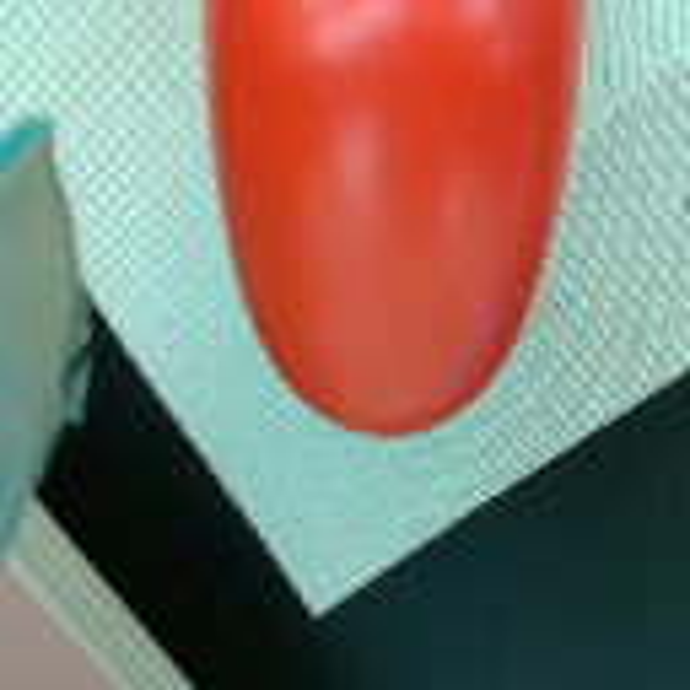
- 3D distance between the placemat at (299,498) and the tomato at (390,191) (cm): 8.0
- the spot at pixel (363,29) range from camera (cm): 6.8
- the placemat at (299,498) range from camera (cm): 14.3
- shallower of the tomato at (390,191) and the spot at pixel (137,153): tomato at (390,191)
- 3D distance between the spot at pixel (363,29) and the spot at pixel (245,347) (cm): 7.0
